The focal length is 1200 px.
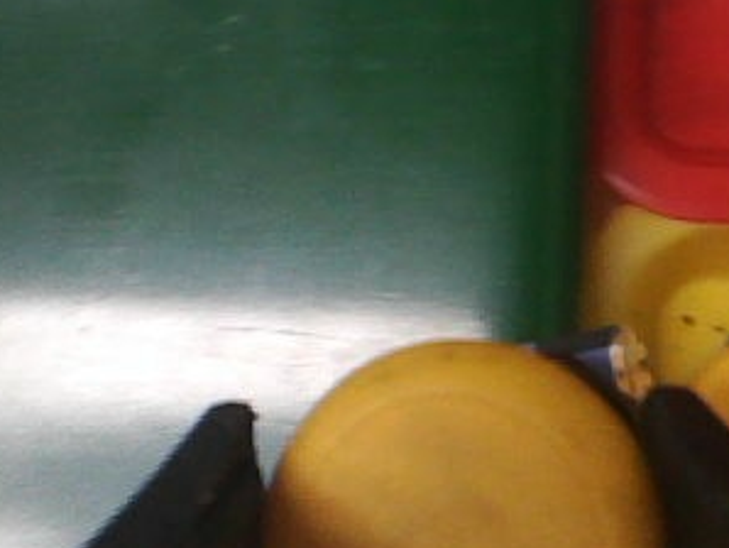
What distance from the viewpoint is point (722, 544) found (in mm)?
88

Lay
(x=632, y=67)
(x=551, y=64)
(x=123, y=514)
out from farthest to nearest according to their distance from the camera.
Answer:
(x=632, y=67), (x=551, y=64), (x=123, y=514)

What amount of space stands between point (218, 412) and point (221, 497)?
1.7cm

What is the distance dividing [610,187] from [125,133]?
4.47 inches

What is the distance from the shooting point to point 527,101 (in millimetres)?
254

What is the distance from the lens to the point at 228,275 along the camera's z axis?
0.859 ft

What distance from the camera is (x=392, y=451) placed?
107 mm

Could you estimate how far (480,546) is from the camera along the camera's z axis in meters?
0.103

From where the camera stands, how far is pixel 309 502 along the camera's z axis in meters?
0.106

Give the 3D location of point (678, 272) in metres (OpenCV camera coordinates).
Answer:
(0.079, 0.000, 0.300)

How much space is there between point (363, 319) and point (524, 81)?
0.061 meters

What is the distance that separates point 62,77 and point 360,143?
70 millimetres

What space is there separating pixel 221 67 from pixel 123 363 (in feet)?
0.221

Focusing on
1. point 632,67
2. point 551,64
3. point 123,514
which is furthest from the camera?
point 632,67

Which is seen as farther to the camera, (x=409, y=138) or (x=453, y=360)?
(x=409, y=138)

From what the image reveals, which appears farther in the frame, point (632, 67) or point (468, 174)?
point (632, 67)

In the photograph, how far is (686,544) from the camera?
3.86 inches

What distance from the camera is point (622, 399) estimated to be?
114 mm

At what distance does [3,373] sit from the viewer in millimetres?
268

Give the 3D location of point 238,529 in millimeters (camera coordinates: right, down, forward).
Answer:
(-10, 20, 100)

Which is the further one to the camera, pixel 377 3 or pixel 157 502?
pixel 377 3

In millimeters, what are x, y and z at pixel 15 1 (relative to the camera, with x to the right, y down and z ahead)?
(-79, -62, 275)
